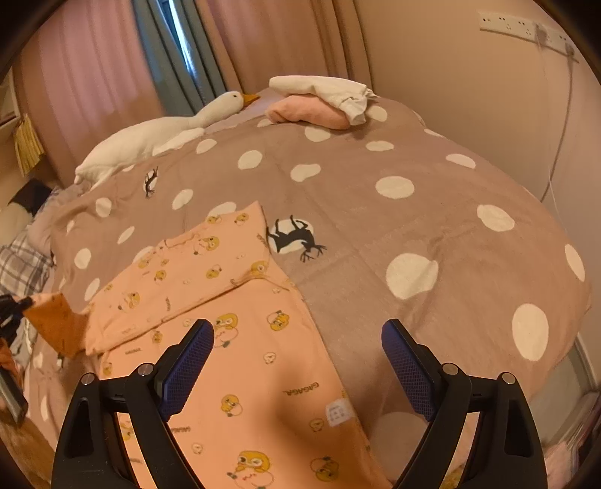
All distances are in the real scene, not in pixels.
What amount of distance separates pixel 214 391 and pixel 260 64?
1.48 metres

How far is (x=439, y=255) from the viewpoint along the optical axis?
256 mm

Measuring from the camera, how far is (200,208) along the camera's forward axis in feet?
1.58

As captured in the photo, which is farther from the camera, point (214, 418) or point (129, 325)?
point (129, 325)

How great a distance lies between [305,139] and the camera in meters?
0.55

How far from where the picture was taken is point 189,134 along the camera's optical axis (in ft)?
2.31

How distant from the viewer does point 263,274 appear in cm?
30.5

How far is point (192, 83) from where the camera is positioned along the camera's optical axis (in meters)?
0.94

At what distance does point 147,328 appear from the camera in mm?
283

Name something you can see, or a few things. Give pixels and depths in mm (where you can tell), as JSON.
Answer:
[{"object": "dotted mauve bed cover", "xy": [413, 233], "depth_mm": 291}, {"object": "wall", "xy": [488, 112]}, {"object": "lifted sleeve", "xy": [52, 316]}, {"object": "white plush goose", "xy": [157, 131], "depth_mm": 665}]

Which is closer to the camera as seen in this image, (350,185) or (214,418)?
(214,418)

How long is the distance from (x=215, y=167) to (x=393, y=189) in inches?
17.73

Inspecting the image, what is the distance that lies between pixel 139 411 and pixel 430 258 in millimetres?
302

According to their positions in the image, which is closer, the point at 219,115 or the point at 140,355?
the point at 140,355

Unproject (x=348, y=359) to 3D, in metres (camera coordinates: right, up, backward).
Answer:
(0.047, -0.097, -0.206)

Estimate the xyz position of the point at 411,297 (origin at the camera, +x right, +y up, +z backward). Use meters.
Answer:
(0.121, -0.041, -0.229)

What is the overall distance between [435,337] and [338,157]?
1.393 feet

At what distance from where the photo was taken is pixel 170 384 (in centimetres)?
6.4
